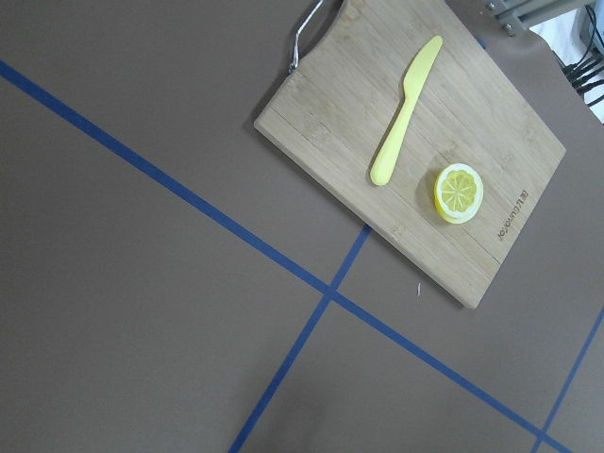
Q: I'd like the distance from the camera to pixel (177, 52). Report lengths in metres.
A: 0.381 m.
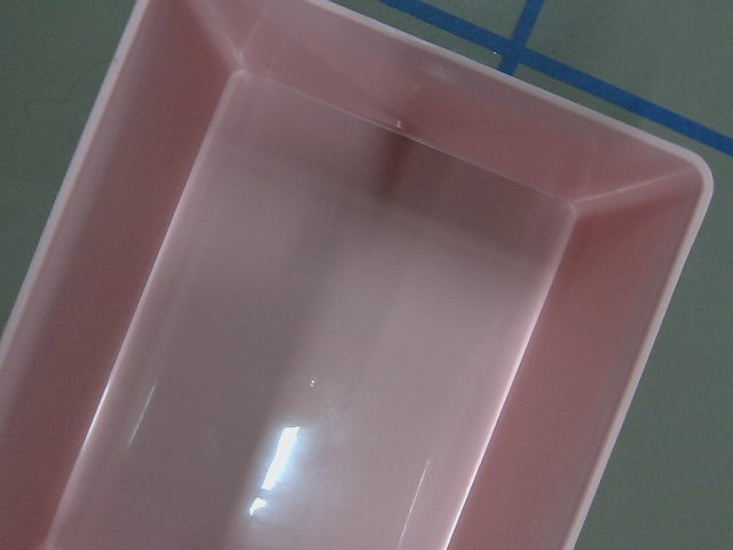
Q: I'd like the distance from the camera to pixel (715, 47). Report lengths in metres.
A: 0.323 m.
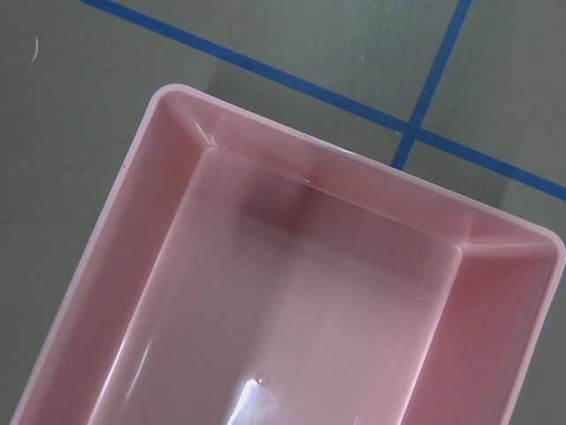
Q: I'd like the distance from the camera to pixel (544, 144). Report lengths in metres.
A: 0.330 m.
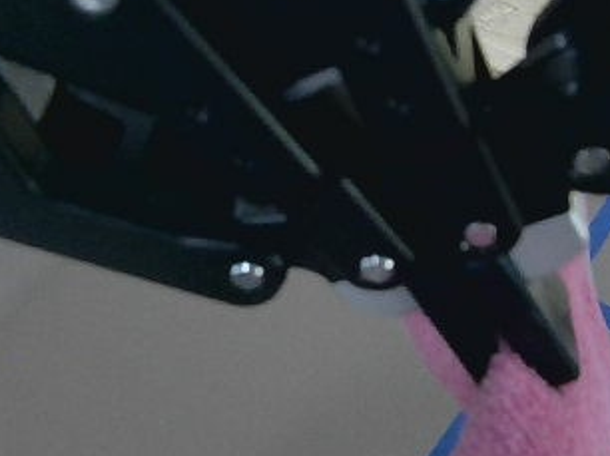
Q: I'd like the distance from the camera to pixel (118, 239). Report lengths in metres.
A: 0.118 m.
